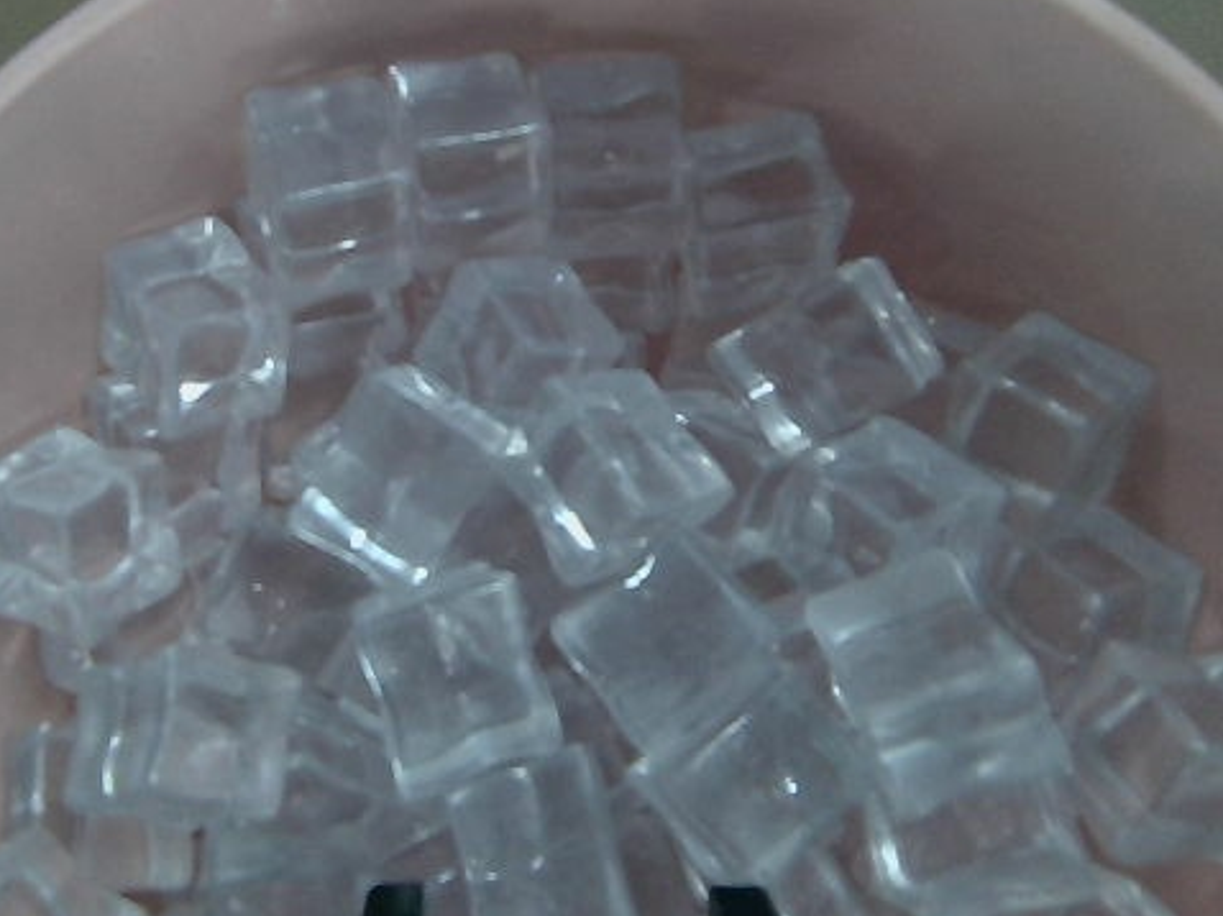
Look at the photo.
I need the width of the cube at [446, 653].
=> approx. 0.9 inches
